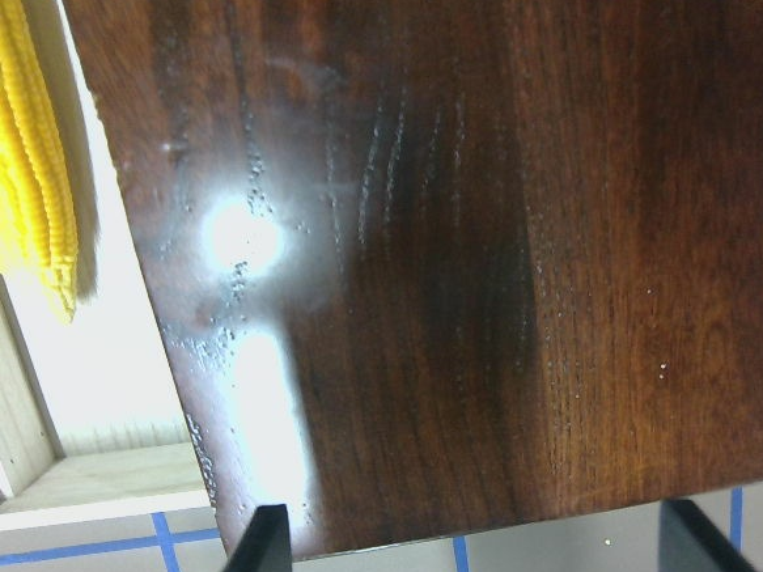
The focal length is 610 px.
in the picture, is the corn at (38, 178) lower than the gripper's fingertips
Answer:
No
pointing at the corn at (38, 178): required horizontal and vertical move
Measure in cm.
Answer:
Left: 18.1 cm; up: 9.7 cm
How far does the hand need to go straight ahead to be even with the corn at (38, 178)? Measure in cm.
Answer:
11.5 cm
